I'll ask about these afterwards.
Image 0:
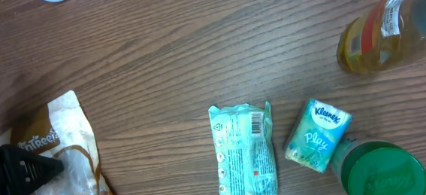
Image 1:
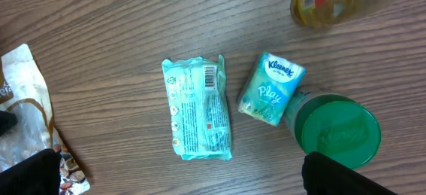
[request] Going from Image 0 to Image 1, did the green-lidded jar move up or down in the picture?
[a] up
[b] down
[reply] [a]
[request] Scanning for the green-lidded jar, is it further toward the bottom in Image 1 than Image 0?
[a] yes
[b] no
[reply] [b]
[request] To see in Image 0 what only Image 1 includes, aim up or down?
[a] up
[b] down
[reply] [b]
